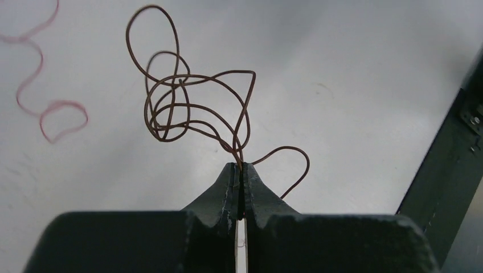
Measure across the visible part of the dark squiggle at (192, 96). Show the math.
True size ≈ 19.6 cm
Edge pixels: (128, 52), (249, 136)
Size in the image = √((249 − 128)² + (136 − 52)²) = 147 px
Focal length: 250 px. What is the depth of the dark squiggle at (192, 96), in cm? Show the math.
Distance = focal length × true size / size in the image = 250 × 19.6 / 147 = 33.3 cm
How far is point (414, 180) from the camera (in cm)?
43.2
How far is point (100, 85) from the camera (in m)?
0.311
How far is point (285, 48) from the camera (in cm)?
37.8
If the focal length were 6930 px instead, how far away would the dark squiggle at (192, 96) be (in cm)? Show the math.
Distance = focal length × true size / size in the image = 6930 × 19.6 / 147 = 924.0 cm
